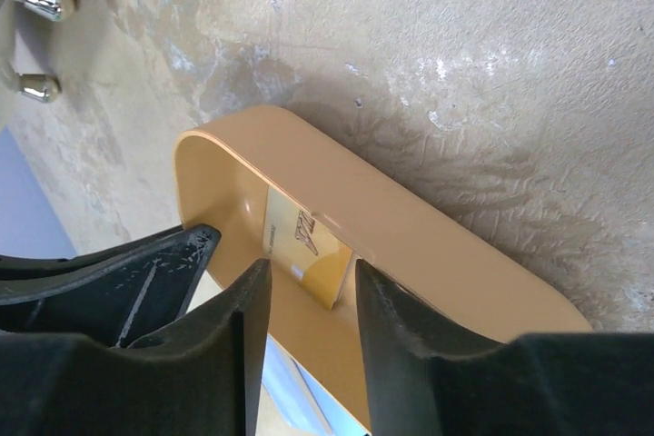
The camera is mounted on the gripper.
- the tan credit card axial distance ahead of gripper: 3.6 centimetres
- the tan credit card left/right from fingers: Left by 0.4 centimetres
